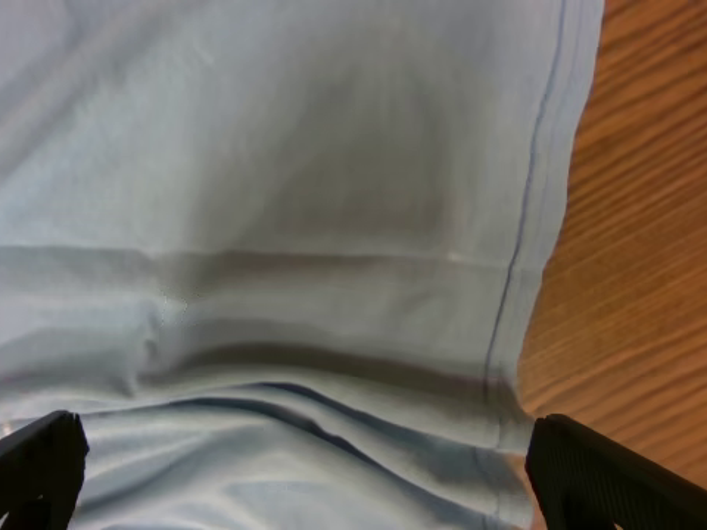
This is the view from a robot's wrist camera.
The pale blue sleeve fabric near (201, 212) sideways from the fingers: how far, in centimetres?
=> left by 4.3 cm
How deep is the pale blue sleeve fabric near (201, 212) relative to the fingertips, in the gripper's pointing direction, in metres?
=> approx. 0.111 m
